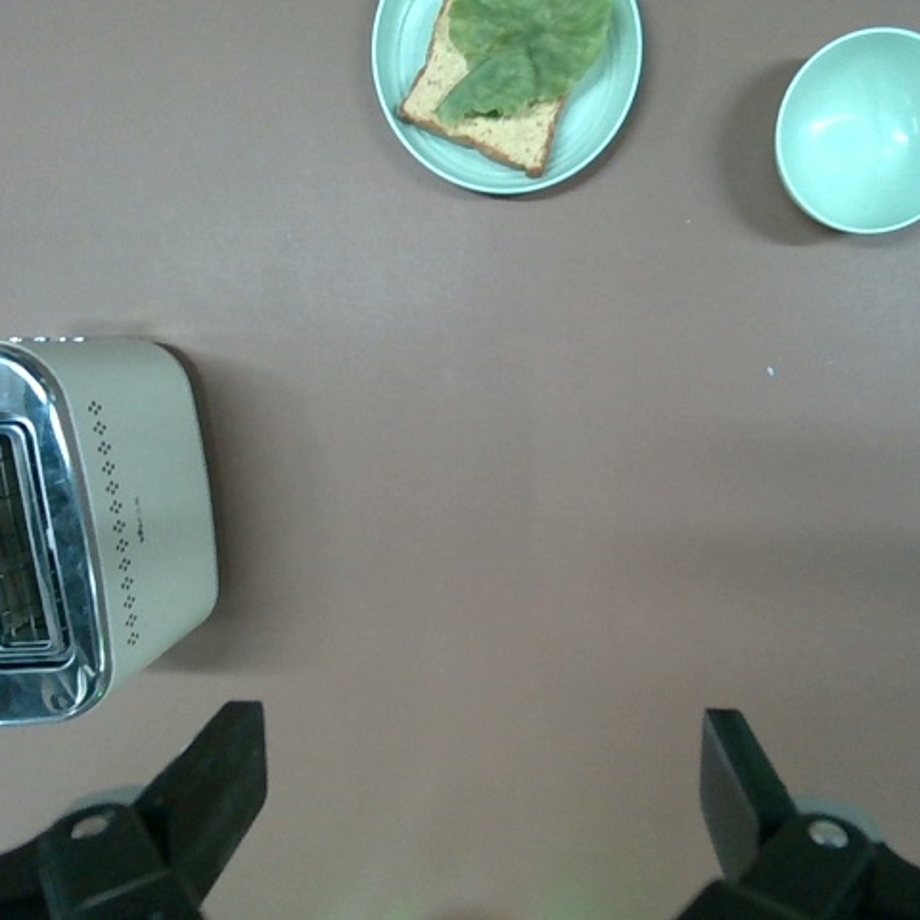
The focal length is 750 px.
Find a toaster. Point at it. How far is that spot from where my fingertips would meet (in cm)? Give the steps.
Where the fingertips would meet: at (484, 749), depth ≈ 16.4 cm
Toaster: at (62, 451), depth ≈ 44.9 cm
Forward = object depth - fingertip depth = 44.9 - 16.4 = 28.5 cm
Right of the fingertips ≈ -27.5 cm
Down from the fingertips ≈ -7.3 cm
Total distance = √(forward² + right² + down²) = √(28.5² + (-27.5)² + (-7.3)²) = 40.3 cm
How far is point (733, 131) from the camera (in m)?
0.56
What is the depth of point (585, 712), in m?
0.65
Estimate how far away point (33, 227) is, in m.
0.60
